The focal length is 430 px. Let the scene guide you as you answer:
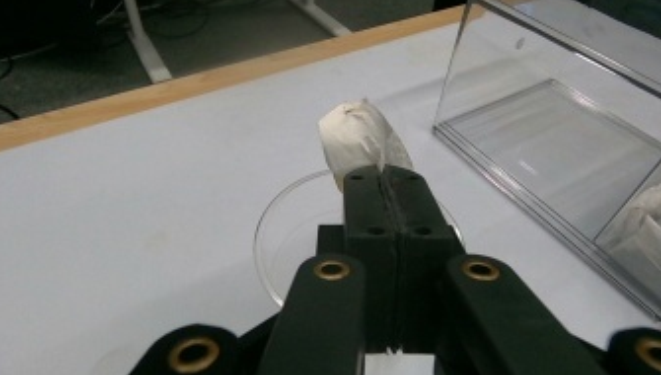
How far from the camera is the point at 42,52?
1.531 metres

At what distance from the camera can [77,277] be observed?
23.2cm

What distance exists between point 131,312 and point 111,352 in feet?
0.067

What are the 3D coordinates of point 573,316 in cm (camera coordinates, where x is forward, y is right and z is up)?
(23.1, 13.2, -7.0)

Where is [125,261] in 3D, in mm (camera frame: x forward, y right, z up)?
(240, -114, -41)

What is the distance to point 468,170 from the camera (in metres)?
0.304

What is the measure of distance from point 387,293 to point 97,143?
289 mm

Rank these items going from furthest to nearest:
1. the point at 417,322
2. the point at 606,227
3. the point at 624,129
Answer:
the point at 606,227
the point at 624,129
the point at 417,322

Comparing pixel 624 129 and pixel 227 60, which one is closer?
pixel 624 129

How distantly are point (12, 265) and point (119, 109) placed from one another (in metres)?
0.147

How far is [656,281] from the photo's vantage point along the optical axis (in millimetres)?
229

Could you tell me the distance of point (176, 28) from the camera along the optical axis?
1.680m

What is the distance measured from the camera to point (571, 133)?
0.230 metres

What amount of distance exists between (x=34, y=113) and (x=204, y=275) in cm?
137.9

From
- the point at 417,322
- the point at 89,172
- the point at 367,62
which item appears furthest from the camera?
the point at 367,62

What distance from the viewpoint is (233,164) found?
11.60 inches

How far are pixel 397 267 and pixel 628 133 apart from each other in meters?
0.186

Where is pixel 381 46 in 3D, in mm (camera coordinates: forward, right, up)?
(417, 51, 139)

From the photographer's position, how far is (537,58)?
231 millimetres

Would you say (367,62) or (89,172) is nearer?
(89,172)

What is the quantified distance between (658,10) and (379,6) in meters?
1.755

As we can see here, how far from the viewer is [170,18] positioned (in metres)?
1.738

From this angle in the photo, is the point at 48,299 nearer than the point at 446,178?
Yes
